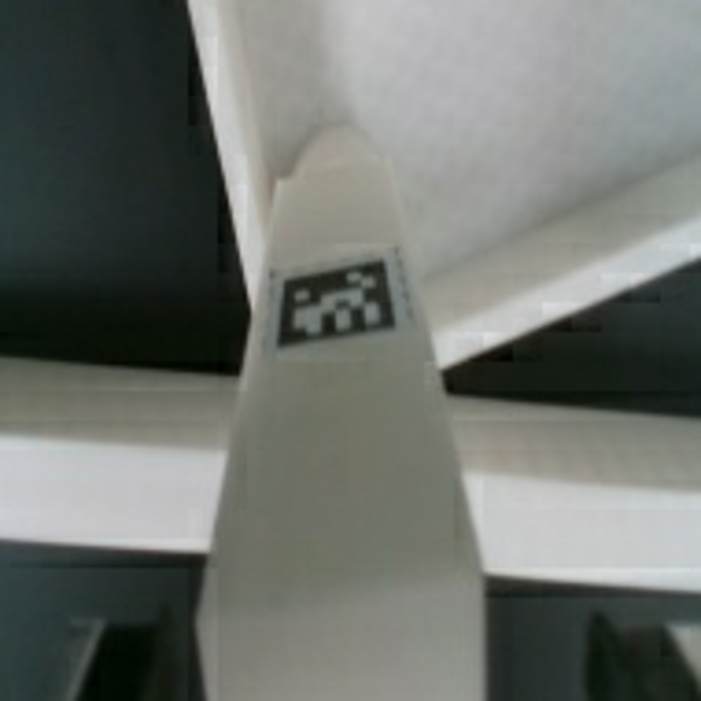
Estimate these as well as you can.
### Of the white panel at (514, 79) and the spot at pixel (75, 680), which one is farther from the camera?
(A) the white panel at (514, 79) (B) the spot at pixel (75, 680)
(A)

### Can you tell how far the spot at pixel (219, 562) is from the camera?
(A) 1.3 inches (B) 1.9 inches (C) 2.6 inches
(C)

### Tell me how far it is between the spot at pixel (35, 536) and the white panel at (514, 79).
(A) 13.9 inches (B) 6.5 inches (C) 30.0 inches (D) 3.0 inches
(B)

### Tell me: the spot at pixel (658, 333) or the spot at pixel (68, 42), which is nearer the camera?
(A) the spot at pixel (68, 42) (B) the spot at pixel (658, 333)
(A)

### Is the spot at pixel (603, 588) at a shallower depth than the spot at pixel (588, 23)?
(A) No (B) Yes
(A)

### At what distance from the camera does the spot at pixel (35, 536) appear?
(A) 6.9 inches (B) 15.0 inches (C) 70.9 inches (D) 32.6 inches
(A)

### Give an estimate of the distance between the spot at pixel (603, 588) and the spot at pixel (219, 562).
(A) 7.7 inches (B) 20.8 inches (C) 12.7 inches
(A)

